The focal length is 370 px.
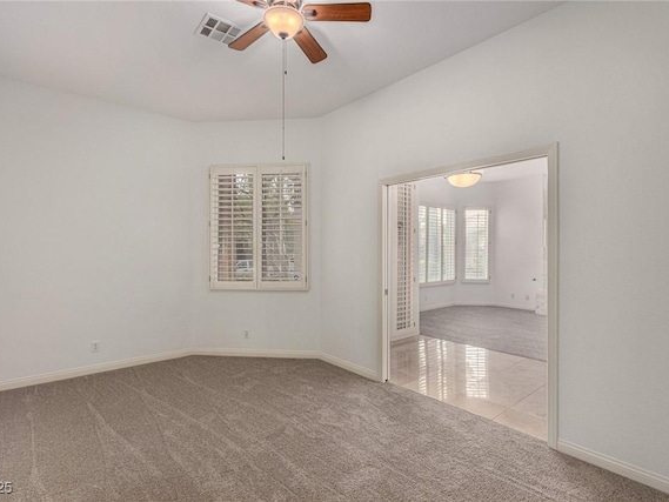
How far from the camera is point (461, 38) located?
3064 millimetres

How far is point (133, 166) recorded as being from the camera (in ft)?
14.6

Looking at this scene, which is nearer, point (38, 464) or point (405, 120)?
point (38, 464)

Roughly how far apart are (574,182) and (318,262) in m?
2.99

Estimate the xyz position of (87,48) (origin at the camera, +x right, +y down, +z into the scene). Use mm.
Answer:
(-2133, -1744, 3101)

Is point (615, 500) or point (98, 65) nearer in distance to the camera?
point (615, 500)

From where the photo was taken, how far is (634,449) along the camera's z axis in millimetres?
2364

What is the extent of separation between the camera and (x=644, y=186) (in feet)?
7.64

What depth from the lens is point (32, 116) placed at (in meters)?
3.77

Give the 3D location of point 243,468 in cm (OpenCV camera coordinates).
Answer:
(-59, 142, 238)

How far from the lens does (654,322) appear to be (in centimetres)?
229

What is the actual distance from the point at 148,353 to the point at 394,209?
353 cm

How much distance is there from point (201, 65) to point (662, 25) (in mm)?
3428

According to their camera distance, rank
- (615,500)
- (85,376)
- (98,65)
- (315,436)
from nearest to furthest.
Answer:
(615,500) < (315,436) < (98,65) < (85,376)

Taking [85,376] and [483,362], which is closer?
[85,376]

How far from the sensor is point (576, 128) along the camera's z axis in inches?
102

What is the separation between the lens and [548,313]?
2754 mm

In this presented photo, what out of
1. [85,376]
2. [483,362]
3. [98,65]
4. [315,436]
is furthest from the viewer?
[483,362]

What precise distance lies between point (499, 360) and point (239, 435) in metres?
3.54

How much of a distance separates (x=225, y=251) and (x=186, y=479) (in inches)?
119

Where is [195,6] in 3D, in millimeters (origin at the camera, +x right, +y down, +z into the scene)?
(-993, -1745, 2592)

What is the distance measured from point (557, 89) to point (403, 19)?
1229 mm

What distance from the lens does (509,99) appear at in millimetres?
2962
